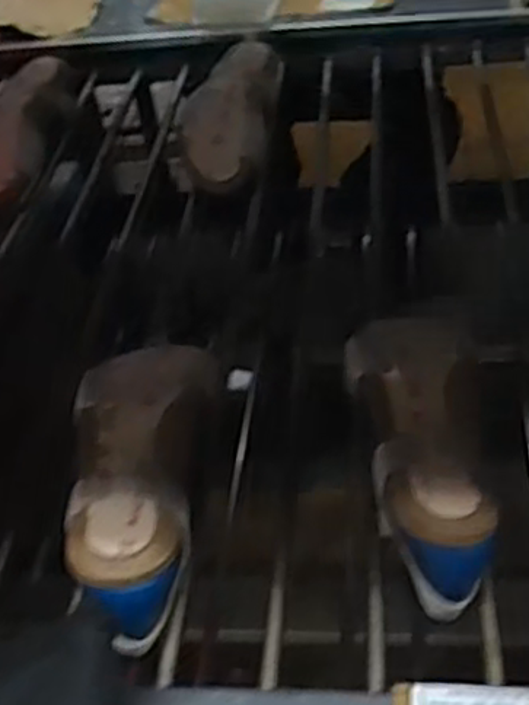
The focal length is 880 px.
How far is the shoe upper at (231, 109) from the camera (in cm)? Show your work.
Edge pixels: (244, 41), (215, 195)
Physical size ≈ 17.7 cm
Size in the image = √((244 − 215)² + (195 − 41)²) = 157 px
Depth = focal length × physical size / size in the image = 880 × 17.7 / 157 = 99.2 cm
